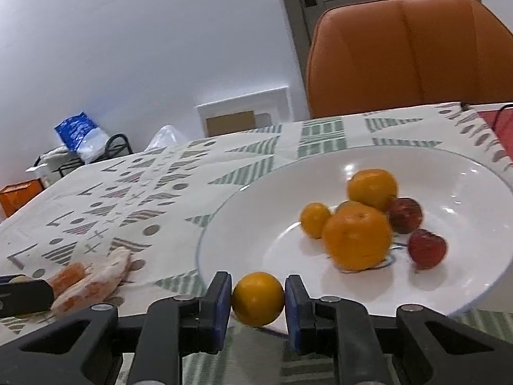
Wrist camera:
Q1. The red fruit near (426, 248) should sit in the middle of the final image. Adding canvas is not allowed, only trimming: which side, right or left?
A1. Left

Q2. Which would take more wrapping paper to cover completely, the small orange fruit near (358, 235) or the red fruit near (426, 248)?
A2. The small orange fruit

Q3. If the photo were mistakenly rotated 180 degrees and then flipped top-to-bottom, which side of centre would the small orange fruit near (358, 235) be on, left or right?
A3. Left

